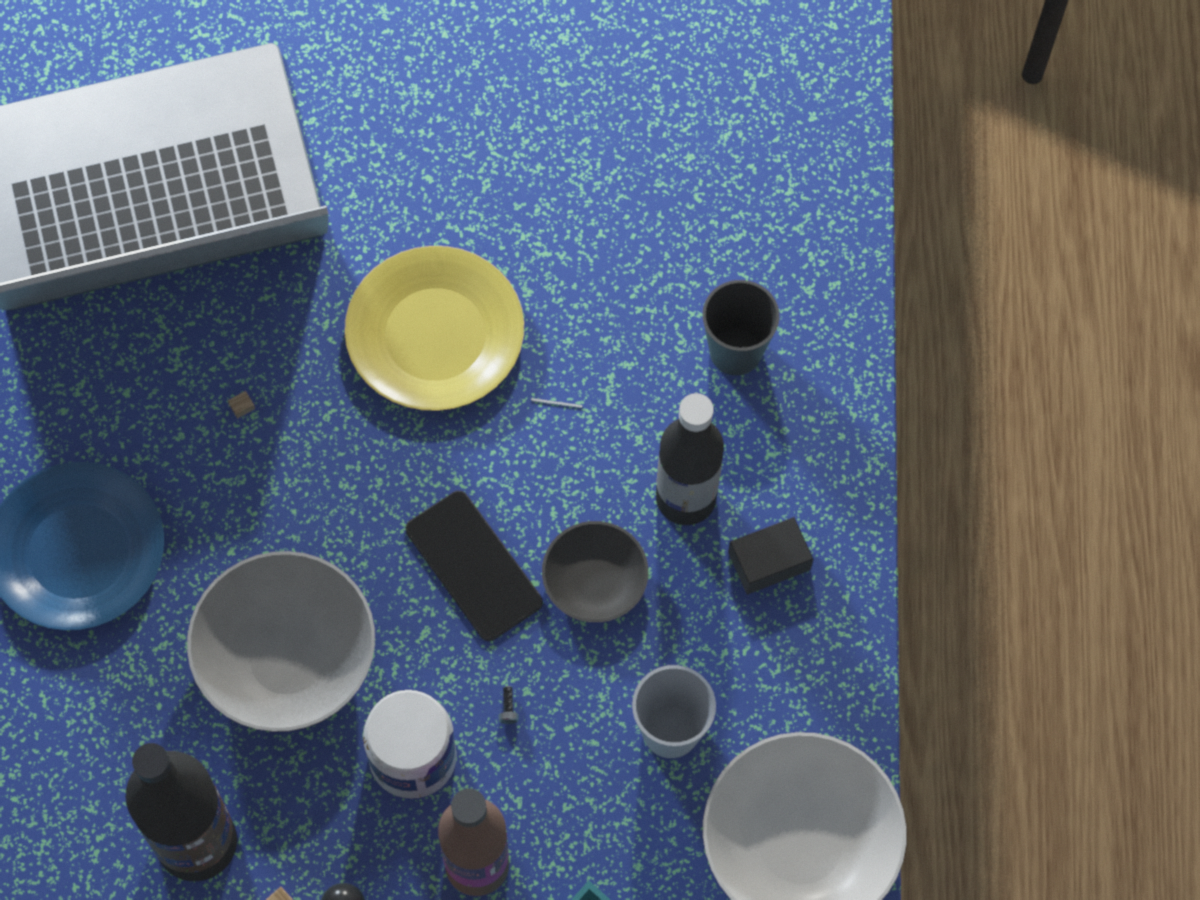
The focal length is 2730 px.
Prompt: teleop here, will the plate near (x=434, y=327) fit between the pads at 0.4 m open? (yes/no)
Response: Yes

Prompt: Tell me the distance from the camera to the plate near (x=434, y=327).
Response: The depth is 2.73 m.

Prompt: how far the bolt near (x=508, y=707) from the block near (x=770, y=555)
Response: They're about 0.29 m apart.

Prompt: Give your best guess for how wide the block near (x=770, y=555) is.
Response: The block near (x=770, y=555): about 0.07 m.

